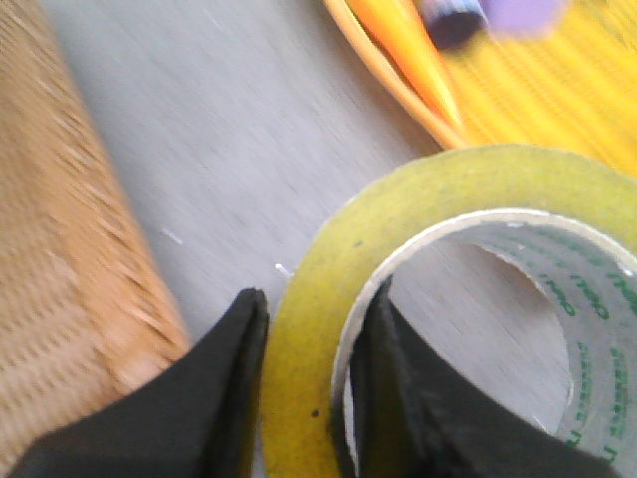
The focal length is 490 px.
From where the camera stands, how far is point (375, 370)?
0.319 ft

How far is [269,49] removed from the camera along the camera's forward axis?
38.8cm

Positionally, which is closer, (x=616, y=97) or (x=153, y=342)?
(x=153, y=342)

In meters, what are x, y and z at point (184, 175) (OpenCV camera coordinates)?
(-0.089, -0.027, 0.322)

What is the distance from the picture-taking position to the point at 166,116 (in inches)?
13.56

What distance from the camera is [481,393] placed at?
0.079 meters

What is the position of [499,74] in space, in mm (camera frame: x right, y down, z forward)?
(144, -114, 393)

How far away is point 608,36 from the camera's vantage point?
434mm

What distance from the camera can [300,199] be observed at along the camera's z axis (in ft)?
1.060

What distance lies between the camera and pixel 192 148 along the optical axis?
0.334 meters

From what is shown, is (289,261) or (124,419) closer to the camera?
(124,419)

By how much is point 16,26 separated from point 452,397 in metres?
0.321

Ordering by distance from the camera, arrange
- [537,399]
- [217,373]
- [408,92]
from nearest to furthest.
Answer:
[217,373], [537,399], [408,92]

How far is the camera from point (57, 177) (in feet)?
0.879

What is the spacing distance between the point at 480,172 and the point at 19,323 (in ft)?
0.813

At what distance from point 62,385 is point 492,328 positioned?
236 mm

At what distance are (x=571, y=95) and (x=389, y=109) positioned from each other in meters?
0.147

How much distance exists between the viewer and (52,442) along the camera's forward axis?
59mm

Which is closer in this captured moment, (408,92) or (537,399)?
(537,399)

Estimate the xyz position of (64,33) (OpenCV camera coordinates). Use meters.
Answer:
(-0.192, -0.138, 0.371)

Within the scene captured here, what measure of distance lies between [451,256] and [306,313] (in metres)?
0.225

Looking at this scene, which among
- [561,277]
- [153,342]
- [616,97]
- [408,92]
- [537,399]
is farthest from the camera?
[616,97]
